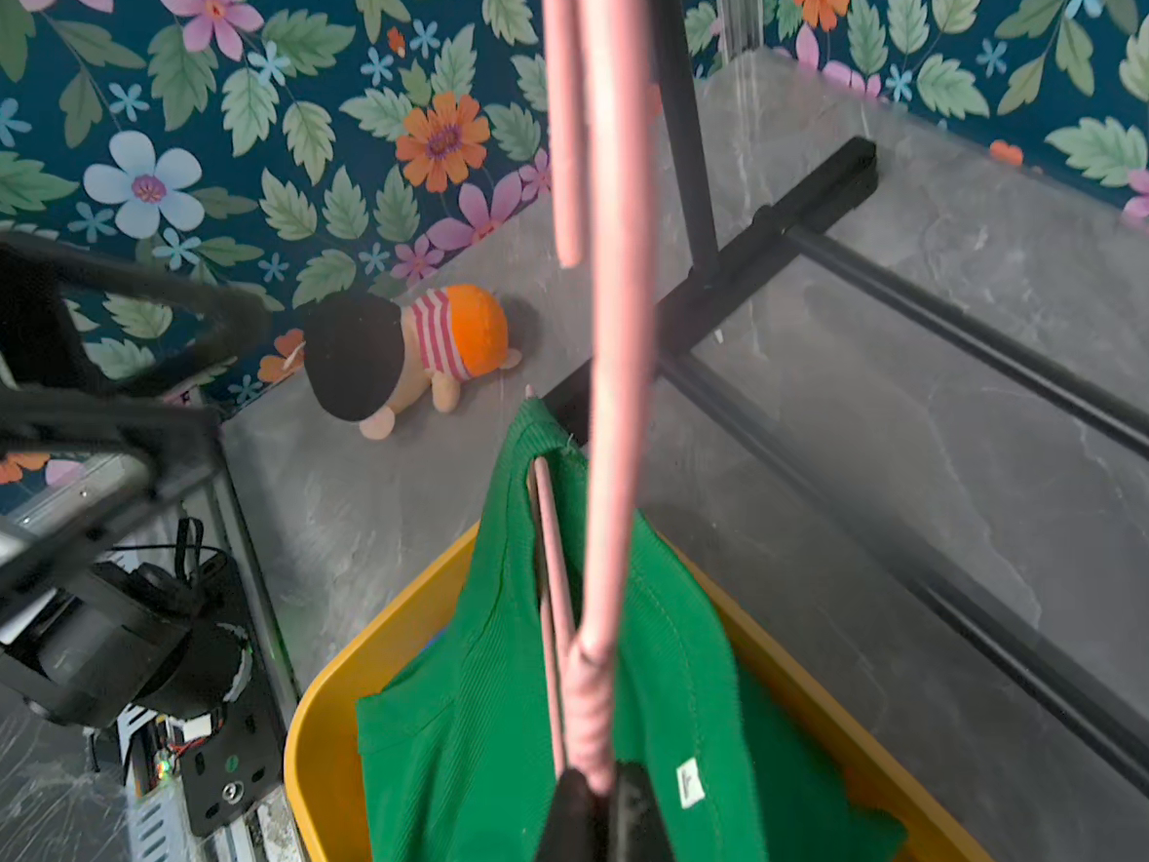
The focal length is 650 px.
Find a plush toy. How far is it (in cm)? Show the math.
Location: (381, 350)
Edges: (312, 385), (501, 308)
Apparent span = √((501 - 312)² + (385 - 308)²) = 204 px
True span ≈ 17.2 cm
Depth = focal length × true span / apparent span = 650 × 17.2 / 204 = 54.8 cm
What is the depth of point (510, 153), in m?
0.764
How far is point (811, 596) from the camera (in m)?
0.428
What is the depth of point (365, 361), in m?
0.560
